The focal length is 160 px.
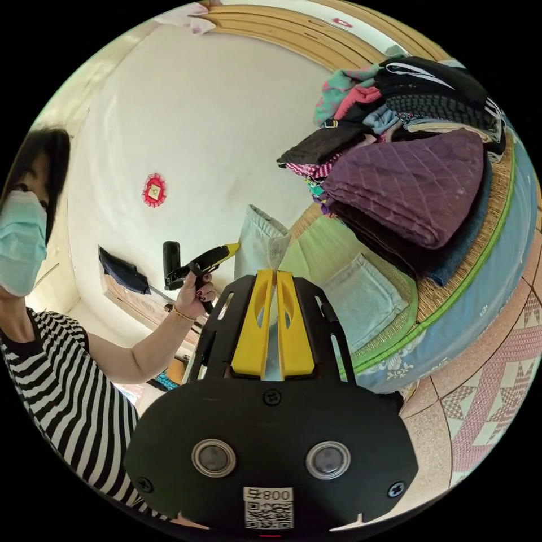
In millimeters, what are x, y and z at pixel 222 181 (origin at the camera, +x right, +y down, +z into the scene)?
(-328, -615, 896)

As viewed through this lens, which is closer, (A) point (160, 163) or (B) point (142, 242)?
(A) point (160, 163)

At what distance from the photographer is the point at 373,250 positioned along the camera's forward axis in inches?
12.35

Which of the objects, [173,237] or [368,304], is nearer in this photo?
[368,304]

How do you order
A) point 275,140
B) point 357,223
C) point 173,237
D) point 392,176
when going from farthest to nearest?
1. point 173,237
2. point 275,140
3. point 357,223
4. point 392,176

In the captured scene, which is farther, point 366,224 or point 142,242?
point 142,242

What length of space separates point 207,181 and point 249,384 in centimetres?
114.7

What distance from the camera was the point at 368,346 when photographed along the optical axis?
0.249 metres

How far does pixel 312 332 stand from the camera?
73 mm

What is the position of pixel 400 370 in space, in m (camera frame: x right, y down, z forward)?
(0.238, 0.175, 0.204)

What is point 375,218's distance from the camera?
0.270m

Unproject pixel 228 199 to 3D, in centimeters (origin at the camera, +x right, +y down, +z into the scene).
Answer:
(-29.7, -51.5, 97.2)

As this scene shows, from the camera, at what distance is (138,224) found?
1008mm

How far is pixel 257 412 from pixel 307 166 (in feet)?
2.107

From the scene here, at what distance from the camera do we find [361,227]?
1.062ft

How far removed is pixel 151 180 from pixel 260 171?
0.803 m

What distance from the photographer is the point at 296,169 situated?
60.5 cm

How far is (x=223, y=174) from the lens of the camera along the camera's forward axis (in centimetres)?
86.6

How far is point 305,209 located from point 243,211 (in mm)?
427

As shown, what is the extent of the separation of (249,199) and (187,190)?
44.1 centimetres

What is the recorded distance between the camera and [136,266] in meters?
1.236

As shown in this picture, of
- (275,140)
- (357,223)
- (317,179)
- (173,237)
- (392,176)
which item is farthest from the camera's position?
(173,237)

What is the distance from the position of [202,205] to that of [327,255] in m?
0.908
